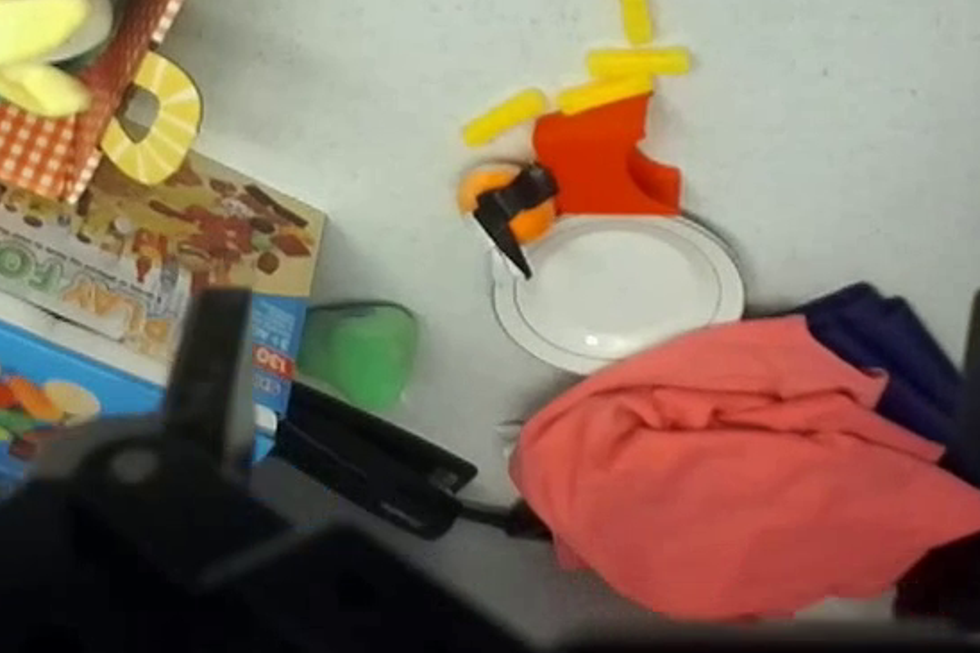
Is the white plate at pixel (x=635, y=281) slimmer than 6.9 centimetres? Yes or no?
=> No.
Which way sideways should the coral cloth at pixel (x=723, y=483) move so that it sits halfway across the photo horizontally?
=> left
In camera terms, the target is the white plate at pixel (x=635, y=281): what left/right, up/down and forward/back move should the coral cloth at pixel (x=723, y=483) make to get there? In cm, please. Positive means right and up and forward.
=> (-7.1, +13.9, -5.9)
